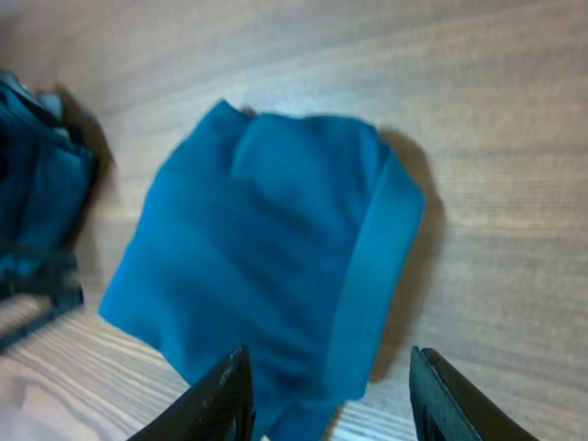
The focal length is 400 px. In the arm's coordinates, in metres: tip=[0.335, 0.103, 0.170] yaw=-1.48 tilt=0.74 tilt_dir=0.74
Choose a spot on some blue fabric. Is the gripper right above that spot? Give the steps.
Blue fabric: at (266, 252)
Where the gripper would land: (480, 308)
Gap right in the image ≈ -0.140 m
Gap up in the image ≈ 0.037 m
Image right, in the arm's axes = (cos(yaw), sin(yaw)) = (cos(-1.48), sin(-1.48)) = (0.091, -0.996)
Image up, in the arm's axes = (-sin(yaw), cos(yaw)) = (0.996, 0.091)
Move = gap right * image right + gap up * image up = -0.140 * (0.091, -0.996) + 0.037 * (0.996, 0.091) = (0.024, 0.143) m
Target = tip + move = (0.335, 0.103) + (0.024, 0.143) = (0.359, 0.246) m
Length of the move = sqrt(0.024^2 + 0.143^2) = 0.145 m
Lined up (within 0.02 m)? 0.145 >= 0.02, so no
